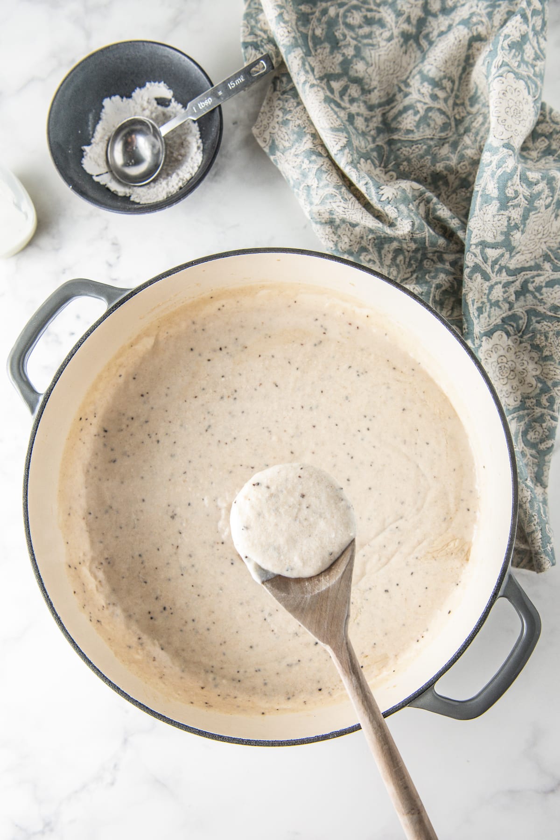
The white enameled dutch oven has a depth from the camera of 594mm.
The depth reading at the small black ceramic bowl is 585mm.
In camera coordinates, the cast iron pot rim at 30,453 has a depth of 547mm.
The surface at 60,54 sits 607mm from the camera.
